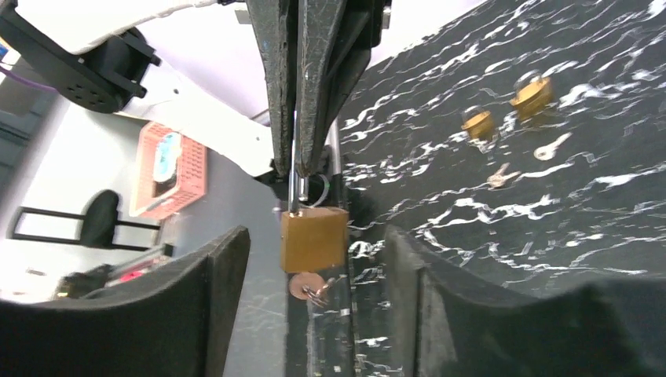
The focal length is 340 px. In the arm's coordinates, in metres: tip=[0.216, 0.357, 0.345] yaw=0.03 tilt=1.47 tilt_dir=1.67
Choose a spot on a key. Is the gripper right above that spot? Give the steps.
Key: at (544, 152)
Spot straight below the gripper: (315, 232)
Error right in the image ~ 0.119 m
Error up in the image ~ 0.201 m
Image right, in the arm's axes = (cos(yaw), sin(yaw)) = (cos(0.03), sin(0.03)) = (1.000, 0.030)
Image up, in the arm's axes = (-sin(yaw), cos(yaw)) = (-0.030, 1.000)
Move = error right * image right + error up * image up = 0.119 * (1.000, 0.030) + 0.201 * (-0.030, 1.000) = (0.113, 0.205) m
New position = tip + move = (0.216, 0.357) + (0.113, 0.205) = (0.329, 0.562) m
Distance to move = sqrt(0.113**2 + 0.205**2) = 0.234 m
Lined up (within 0.02 m)? 0.234 >= 0.02, so no
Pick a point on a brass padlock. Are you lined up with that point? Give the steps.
Brass padlock: at (532, 98)
Spot straight below the gripper: (315, 232)
Error right in the image ~ 0.129 m
Error up in the image ~ 0.260 m
Image right, in the arm's axes = (cos(yaw), sin(yaw)) = (cos(0.03), sin(0.03)) = (1.000, 0.030)
Image up, in the arm's axes = (-sin(yaw), cos(yaw)) = (-0.030, 1.000)
Move = error right * image right + error up * image up = 0.129 * (1.000, 0.030) + 0.260 * (-0.030, 1.000) = (0.121, 0.264) m
New position = tip + move = (0.216, 0.357) + (0.121, 0.264) = (0.337, 0.621) m
Distance to move = sqrt(0.121**2 + 0.264**2) = 0.290 m
Lined up (within 0.02 m)? 0.290 >= 0.02, so no
